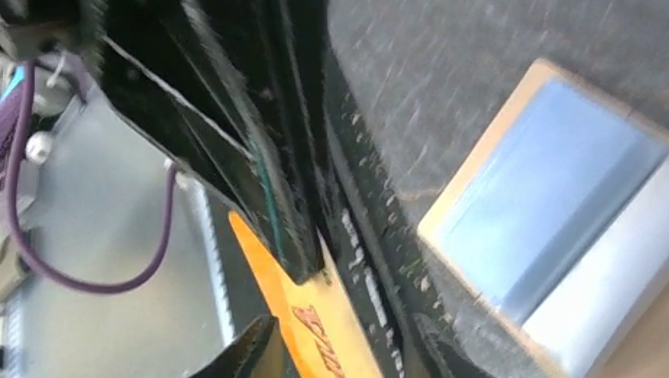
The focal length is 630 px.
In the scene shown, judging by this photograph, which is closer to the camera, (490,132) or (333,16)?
(490,132)

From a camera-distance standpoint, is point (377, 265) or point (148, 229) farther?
point (148, 229)

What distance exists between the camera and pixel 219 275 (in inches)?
17.54

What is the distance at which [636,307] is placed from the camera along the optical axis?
9.08 inches

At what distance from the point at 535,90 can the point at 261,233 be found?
0.188 metres

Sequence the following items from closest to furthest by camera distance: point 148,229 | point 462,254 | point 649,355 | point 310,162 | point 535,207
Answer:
point 310,162 → point 649,355 → point 535,207 → point 462,254 → point 148,229

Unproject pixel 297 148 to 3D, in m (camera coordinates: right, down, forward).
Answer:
(-0.009, -0.009, 0.153)

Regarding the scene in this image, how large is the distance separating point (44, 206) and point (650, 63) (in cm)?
70.1

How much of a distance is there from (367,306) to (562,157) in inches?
5.20

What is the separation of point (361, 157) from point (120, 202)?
1.035ft

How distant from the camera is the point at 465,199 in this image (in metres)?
0.303

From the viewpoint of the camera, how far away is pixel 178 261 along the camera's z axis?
19.51 inches

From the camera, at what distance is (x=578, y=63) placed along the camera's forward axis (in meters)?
0.296

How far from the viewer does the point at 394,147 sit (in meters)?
0.366

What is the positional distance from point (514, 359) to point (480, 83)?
147 mm

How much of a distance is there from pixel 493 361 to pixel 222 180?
0.534 ft

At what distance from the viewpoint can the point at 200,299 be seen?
45.5cm

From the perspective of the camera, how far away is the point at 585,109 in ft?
0.886

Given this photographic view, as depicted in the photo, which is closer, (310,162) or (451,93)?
(310,162)

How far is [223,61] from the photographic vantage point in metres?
0.138

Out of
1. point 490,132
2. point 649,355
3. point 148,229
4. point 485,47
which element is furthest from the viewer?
point 148,229

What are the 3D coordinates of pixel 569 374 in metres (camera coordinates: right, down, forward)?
(0.092, 0.073, 0.237)

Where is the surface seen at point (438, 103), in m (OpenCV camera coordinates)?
(0.058, -0.047, 0.353)
